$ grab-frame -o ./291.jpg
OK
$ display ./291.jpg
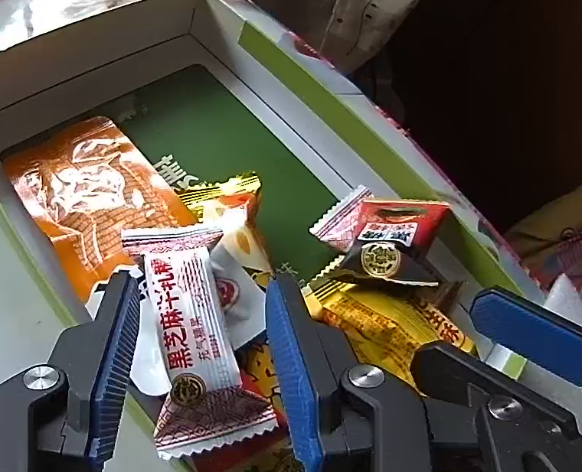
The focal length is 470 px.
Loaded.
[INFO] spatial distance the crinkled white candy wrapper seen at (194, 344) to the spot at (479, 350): 15 centimetres
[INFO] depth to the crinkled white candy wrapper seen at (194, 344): 13 centimetres
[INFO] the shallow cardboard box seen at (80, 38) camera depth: 19 centimetres
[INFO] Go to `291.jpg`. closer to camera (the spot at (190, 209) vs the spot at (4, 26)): the spot at (190, 209)
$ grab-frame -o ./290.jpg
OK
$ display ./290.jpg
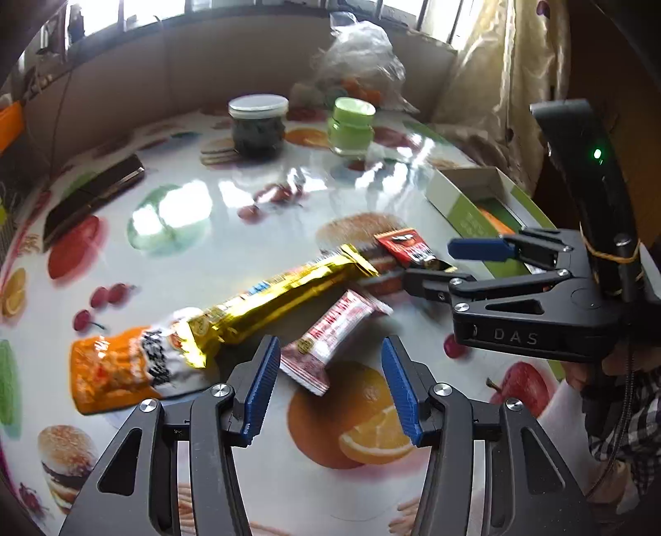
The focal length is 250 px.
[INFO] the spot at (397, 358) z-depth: 10 centimetres
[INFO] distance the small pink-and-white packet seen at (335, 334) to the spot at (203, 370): 8 centimetres
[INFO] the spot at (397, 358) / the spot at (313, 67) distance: 48 centimetres
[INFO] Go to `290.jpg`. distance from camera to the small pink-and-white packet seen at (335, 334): 14 centimetres
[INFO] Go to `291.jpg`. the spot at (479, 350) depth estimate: 21 centimetres
